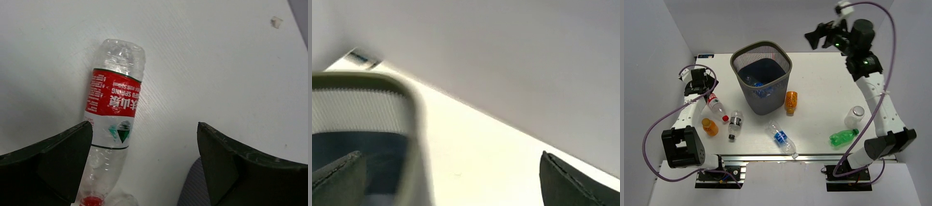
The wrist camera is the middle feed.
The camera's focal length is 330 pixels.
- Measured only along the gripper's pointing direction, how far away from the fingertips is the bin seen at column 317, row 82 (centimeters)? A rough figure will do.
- 23cm
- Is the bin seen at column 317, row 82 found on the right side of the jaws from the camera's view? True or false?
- false
